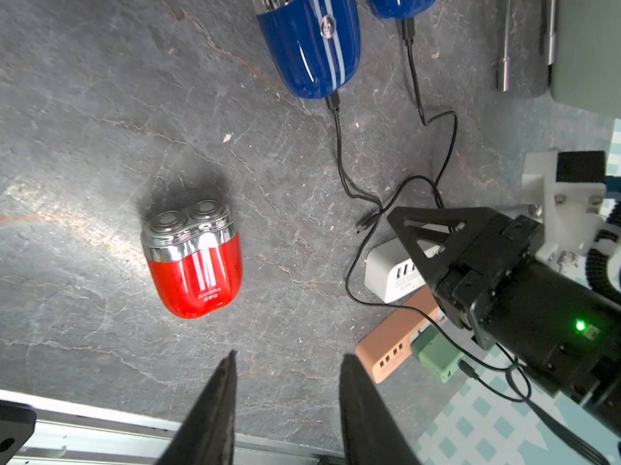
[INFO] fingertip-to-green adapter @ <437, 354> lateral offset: 182 millimeters right.
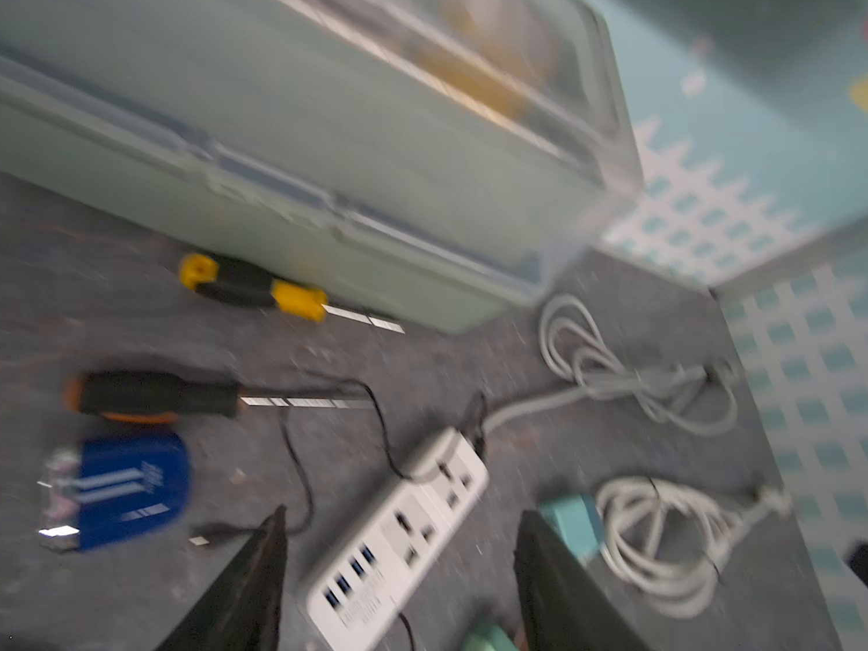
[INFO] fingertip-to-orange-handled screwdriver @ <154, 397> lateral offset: 151 millimeters left.
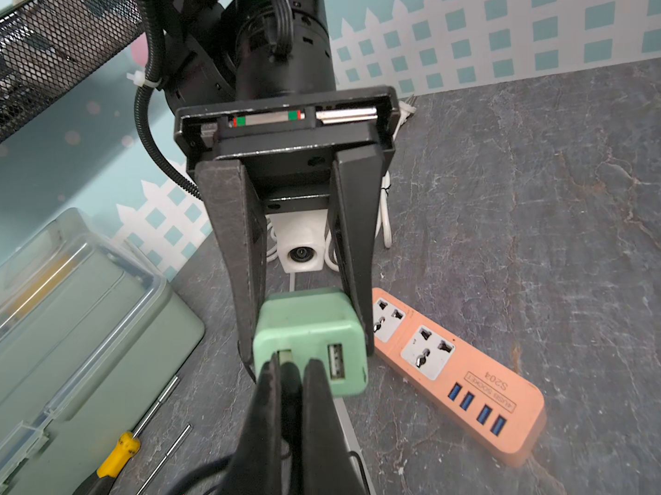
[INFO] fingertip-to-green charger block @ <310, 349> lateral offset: 6 millimeters right.
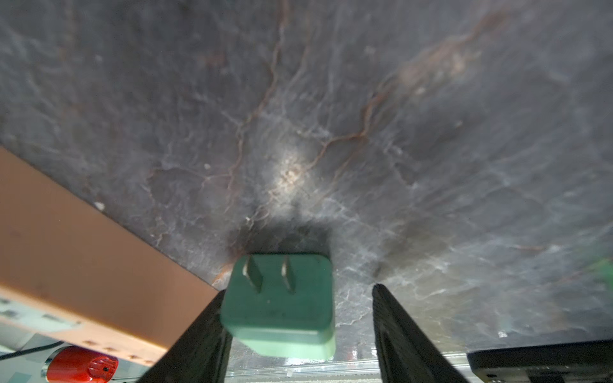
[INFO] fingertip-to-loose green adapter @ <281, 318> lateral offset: 7 millimeters left.
